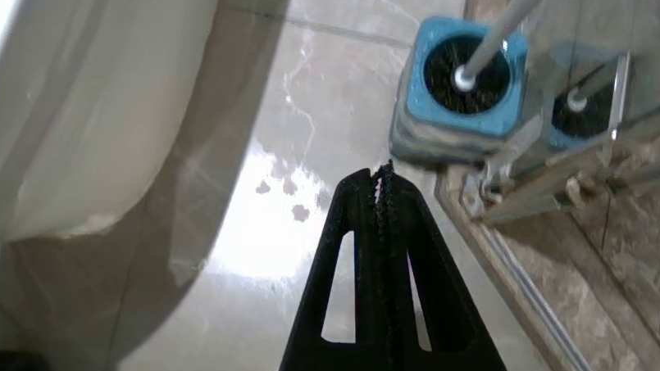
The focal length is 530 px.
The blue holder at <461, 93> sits 48.6cm from the camera.
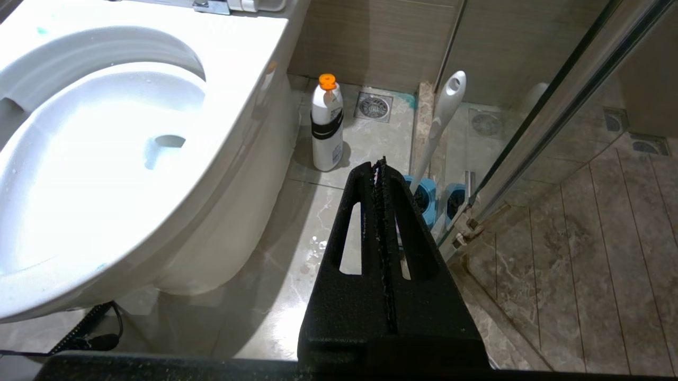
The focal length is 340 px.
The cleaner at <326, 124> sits 70.0cm from the camera.
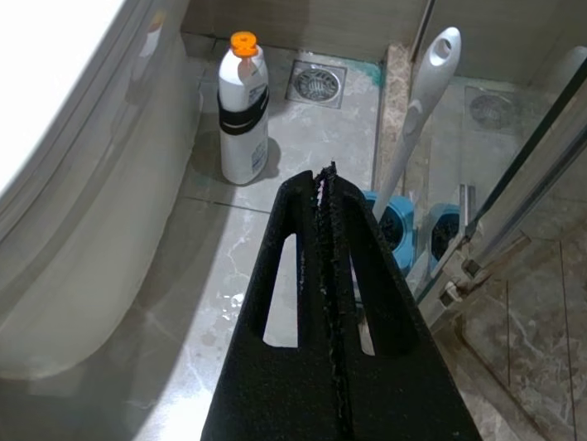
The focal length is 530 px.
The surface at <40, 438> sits 65.2cm from the camera.
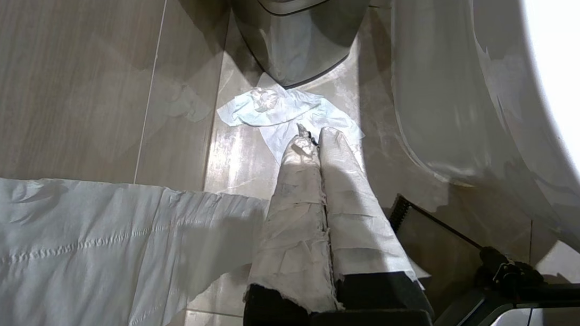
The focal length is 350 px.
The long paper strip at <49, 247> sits 11.1cm from the camera.
